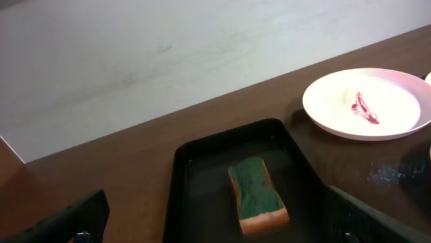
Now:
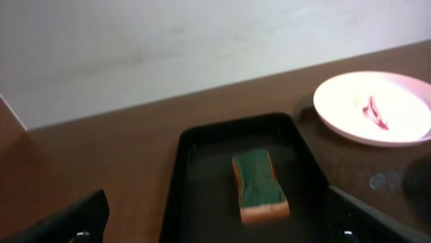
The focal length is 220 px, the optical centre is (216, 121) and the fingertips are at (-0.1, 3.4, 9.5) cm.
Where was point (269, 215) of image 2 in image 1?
[268, 223]
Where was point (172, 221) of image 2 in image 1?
[172, 242]
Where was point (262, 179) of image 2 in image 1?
[259, 187]
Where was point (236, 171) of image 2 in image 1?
[233, 182]
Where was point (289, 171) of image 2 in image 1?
[286, 175]
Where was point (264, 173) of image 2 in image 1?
[260, 181]
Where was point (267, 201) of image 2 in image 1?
[265, 209]
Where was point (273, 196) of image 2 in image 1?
[271, 203]
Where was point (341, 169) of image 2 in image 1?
[336, 168]
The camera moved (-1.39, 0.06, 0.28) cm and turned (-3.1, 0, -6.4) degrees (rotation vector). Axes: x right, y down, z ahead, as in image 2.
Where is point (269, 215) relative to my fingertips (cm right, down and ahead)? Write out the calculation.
Same point in image 1: (268, 223)
Lens distortion: small
Without the rotation = (268, 223) rotated by (3.1, 0, 6.4) degrees = (256, 214)
Shift in x = 256 − 269 = -13 px
Pixels from centre = 256 − 216 = 40 px
Depth = (focal length × move right − pixels from centre × move ahead) ÷ shift = (220 × (-1.39) − 40 × 0.28) ÷ (-13) = (-305.8 − 11.2) ÷ (-13) = -317 ÷ (-13) = 24.4 cm
Right of the camera = (x − centre x) × depth ÷ focal length = (269 − 216) × 24.4 ÷ 220 = 5.9 cm
Down from the camera = (y − centre y) × depth ÷ focal length = (215 − 121) × 24.4 ÷ 220 = 10.4 cm
Offset = (right, down, depth) − fingertips = (5.9, 10.4, 24.4) − (-0.1, 3.4, 9.5) = (6.0, 7.0, 14.9) cm
Would the fingertips close on that exact spot? no
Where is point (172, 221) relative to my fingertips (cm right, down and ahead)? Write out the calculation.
Same point in image 1: (172, 242)
Lens distortion: small
Without the rotation = (172, 242) rotated by (3.1, 0, 6.4) degrees = (161, 222)
Shift in x = 161 − 172 = -11 px
Pixels from centre = 161 − 216 = -55 px
Depth = (focal length × move right − pixels from centre × move ahead) ÷ shift = (220 × (-1.39) − (-55) × 0.28) ÷ (-11) = (-305.8 − (-15.4)) ÷ (-11) = -290.4 ÷ (-11) = 26.4 cm
Right of the camera = (x − centre x) × depth ÷ focal length = (172 − 216) × 26.4 ÷ 220 = -5.3 cm
Down from the camera = (y − centre y) × depth ÷ focal length = (221 − 121) × 26.4 ÷ 220 = 12.0 cm
Offset = (right, down, depth) − fingertips = (-5.3, 12.0, 26.4) − (-0.1, 3.4, 9.5) = (-5.2, 8.6, 16.9) cm
Would the fingertips close on that exact spot? no
